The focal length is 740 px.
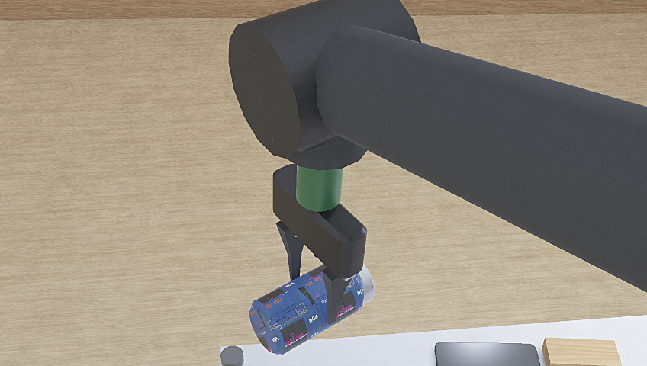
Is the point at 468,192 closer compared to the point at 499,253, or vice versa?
the point at 468,192

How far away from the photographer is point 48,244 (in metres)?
2.252

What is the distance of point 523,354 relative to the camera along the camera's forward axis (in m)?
1.094

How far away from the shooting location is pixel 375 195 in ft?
7.968

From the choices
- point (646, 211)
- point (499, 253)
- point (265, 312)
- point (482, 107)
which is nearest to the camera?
point (646, 211)

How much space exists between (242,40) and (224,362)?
20.56 inches

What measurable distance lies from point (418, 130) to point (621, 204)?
141 mm

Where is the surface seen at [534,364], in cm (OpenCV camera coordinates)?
(31.0, 26.6, 108.1)

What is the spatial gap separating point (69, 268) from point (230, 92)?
1.022 m

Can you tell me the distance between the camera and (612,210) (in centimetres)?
32.8

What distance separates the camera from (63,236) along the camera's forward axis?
7.473 ft

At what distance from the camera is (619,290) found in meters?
2.114

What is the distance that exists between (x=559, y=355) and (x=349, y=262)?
55.0 centimetres

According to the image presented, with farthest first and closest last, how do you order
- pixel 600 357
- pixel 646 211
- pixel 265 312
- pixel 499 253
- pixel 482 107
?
pixel 499 253
pixel 600 357
pixel 265 312
pixel 482 107
pixel 646 211

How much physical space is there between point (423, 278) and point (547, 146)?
5.969 ft

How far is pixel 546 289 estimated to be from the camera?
2.116m

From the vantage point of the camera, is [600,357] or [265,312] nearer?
[265,312]

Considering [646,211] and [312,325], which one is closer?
[646,211]

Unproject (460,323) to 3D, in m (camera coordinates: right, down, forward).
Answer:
(0.376, 0.386, 2.020)

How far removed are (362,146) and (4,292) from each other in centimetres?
187.1

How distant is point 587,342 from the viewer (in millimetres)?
1090

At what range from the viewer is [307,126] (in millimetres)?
534

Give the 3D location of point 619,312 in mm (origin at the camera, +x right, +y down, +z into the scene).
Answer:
(826, 361, 2052)
